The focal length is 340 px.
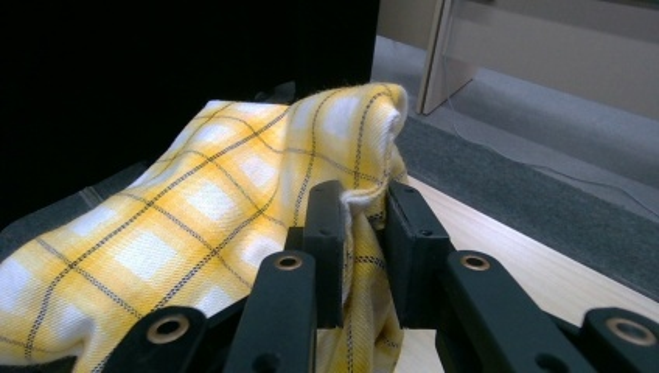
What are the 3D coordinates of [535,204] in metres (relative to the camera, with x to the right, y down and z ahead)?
(0.829, 0.072, 1.348)

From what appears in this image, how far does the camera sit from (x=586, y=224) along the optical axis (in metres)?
1.277

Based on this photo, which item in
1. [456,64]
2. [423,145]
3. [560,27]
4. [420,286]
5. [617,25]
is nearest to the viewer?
[420,286]

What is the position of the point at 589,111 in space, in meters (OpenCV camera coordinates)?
(1.423, -0.411, 1.828)

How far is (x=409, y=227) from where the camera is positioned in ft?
0.246

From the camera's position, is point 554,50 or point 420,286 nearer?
point 420,286

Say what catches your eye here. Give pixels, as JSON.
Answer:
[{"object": "white-backed hem", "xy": [361, 193]}]

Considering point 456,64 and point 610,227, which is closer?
point 610,227

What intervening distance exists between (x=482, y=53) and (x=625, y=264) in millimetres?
966

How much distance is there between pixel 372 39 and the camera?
1.282 metres

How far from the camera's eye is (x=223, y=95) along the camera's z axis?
4.593 feet

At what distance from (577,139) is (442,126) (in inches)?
25.76

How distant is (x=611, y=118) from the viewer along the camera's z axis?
177.3 centimetres

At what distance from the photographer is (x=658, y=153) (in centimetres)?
157.4

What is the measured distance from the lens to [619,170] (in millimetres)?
1489

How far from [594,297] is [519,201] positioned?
113.9cm

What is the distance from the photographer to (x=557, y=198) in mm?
1375
